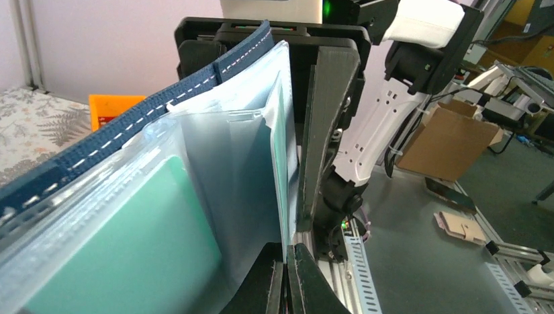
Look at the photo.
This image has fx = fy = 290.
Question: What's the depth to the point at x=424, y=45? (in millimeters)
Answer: 388mm

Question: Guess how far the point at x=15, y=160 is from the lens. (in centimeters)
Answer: 54.1cm

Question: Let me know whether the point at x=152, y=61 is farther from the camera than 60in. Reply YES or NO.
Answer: NO

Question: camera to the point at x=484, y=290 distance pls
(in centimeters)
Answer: 63.3cm

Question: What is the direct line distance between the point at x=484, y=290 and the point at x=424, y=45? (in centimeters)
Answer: 57.0cm

